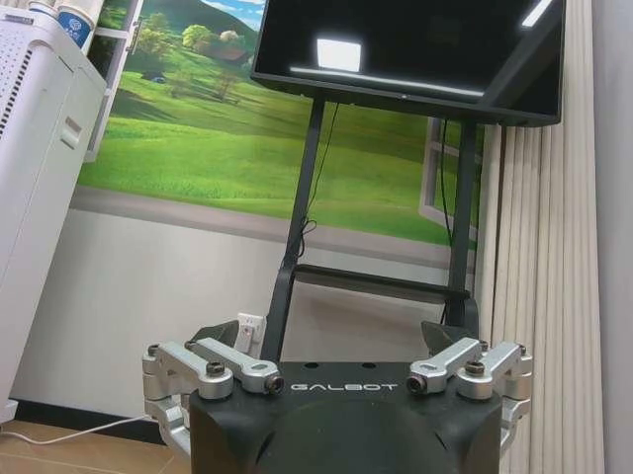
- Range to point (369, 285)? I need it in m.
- About 1.050 m
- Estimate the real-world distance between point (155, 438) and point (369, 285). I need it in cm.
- About 78.6 cm
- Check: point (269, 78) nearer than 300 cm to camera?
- Yes
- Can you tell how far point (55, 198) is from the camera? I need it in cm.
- About 102.9 cm
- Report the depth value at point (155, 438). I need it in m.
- About 1.143 m
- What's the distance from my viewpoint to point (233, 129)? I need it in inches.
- About 54.0 in
